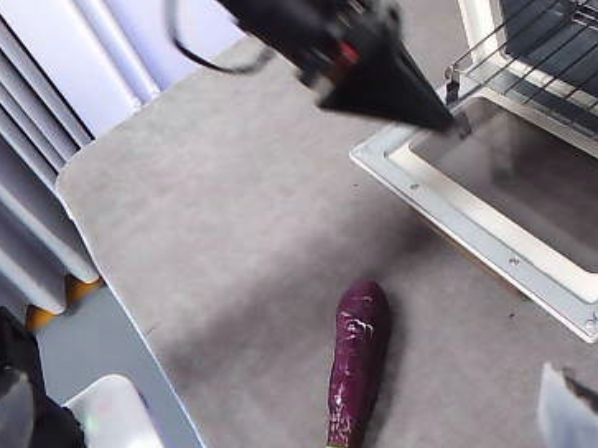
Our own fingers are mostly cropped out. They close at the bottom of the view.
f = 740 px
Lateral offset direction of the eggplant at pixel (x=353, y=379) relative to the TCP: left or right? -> right
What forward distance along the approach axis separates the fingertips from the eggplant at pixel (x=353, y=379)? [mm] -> 379
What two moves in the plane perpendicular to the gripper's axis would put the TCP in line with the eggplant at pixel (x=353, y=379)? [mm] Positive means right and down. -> 42, 222
